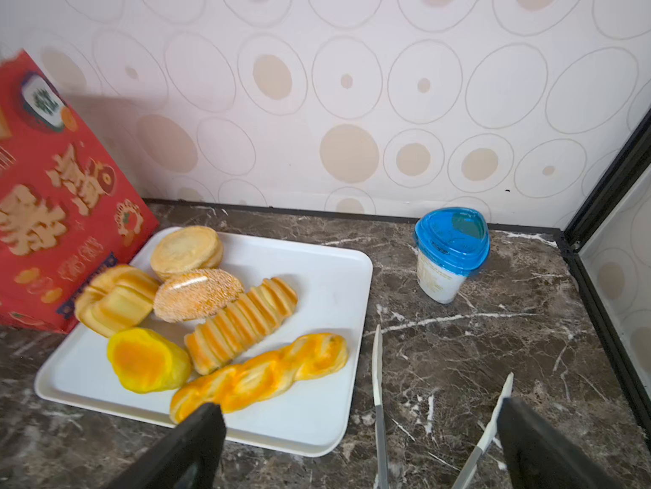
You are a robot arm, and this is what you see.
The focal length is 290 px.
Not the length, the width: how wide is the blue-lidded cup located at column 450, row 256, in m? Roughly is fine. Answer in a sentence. The real width of the blue-lidded cup located at column 450, row 256 is roughly 0.09 meters.
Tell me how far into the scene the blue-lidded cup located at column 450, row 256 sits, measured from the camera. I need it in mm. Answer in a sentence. In camera coordinates, the blue-lidded cup located at column 450, row 256 has a depth of 344 millimeters.
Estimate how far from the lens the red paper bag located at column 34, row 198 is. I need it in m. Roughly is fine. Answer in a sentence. The red paper bag located at column 34, row 198 sits 0.33 meters from the camera.
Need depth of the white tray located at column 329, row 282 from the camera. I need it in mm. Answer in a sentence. From the viewpoint of this photo, the white tray located at column 329, row 282 is 439 millimeters away.
